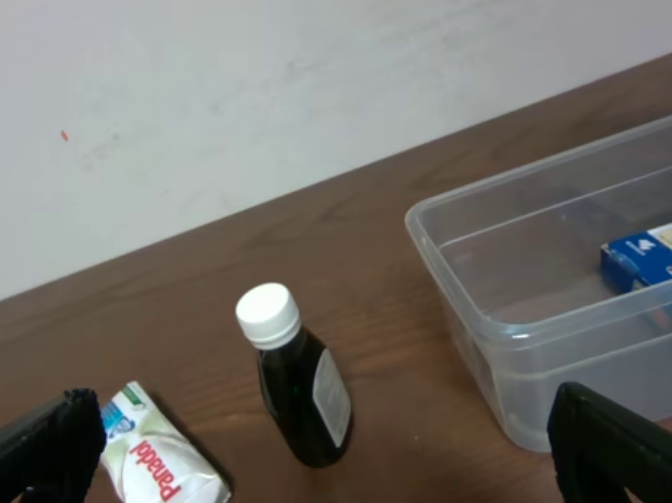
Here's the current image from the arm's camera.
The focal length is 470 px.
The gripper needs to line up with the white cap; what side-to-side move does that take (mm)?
23 mm to the left.
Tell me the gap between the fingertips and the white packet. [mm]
Roughly 225 mm.
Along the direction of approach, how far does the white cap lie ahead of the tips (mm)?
Roughly 128 mm.
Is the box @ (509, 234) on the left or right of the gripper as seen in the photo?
Right.
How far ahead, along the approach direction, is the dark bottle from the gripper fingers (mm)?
Roughly 119 mm.
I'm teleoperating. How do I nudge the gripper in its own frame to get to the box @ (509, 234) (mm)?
132 mm to the right, 63 mm down and 218 mm forward.
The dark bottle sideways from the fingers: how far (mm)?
4 mm to the left.
